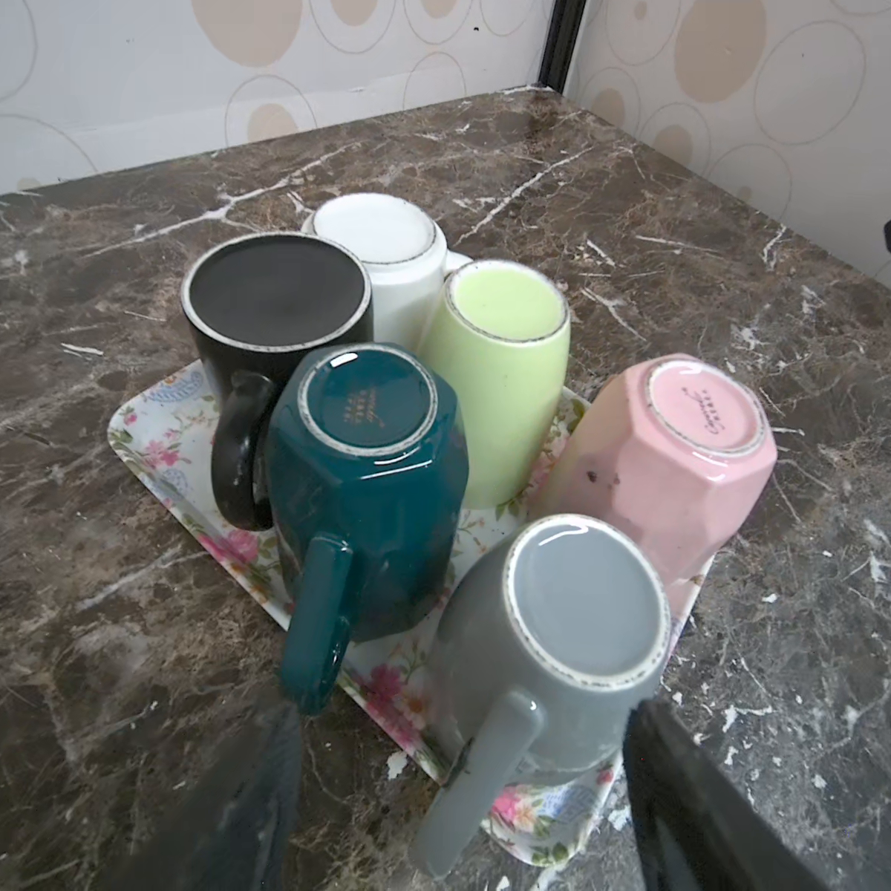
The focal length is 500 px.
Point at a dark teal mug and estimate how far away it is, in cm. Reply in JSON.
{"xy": [366, 447], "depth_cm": 15.7}
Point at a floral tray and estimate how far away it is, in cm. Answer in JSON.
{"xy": [539, 821], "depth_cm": 20.2}
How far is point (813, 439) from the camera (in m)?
0.360
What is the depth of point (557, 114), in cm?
63.0
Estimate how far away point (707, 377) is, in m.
0.204
